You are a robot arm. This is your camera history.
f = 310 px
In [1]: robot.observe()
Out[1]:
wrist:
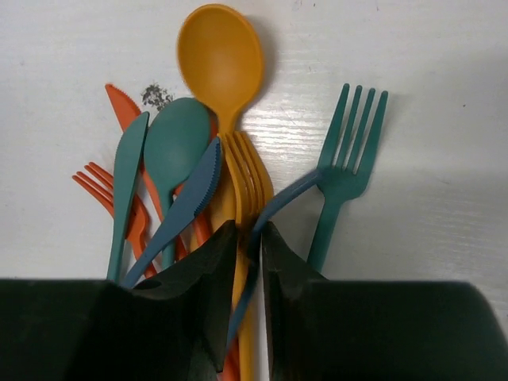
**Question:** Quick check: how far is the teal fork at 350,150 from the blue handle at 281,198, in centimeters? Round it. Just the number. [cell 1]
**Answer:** 4

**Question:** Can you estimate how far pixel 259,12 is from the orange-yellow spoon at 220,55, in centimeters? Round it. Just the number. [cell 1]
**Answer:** 3

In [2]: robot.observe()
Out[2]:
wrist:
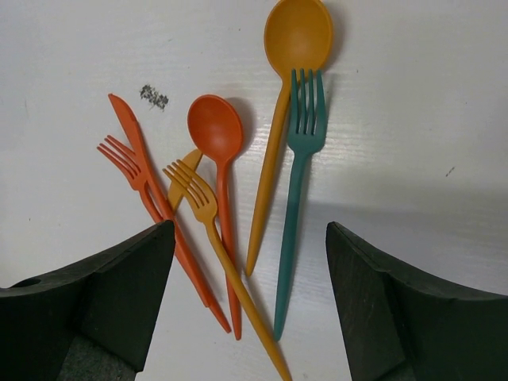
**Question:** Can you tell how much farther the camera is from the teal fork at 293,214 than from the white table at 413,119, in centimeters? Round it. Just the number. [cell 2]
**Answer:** 3

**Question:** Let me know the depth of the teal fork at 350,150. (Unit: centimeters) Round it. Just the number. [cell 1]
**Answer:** 13

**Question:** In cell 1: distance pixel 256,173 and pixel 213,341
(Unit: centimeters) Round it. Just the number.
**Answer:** 8

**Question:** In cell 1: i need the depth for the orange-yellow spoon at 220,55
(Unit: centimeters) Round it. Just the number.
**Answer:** 14

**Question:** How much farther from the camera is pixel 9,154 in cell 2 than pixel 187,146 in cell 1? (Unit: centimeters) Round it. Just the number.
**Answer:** 19

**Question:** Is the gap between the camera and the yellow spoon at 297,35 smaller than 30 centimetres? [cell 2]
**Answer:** yes

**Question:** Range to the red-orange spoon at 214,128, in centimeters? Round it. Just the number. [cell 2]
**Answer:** 21

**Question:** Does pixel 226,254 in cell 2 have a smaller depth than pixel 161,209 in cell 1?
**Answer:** no

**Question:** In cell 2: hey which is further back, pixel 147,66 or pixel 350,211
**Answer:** pixel 147,66

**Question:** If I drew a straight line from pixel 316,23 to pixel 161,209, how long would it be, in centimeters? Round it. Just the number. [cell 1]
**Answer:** 11

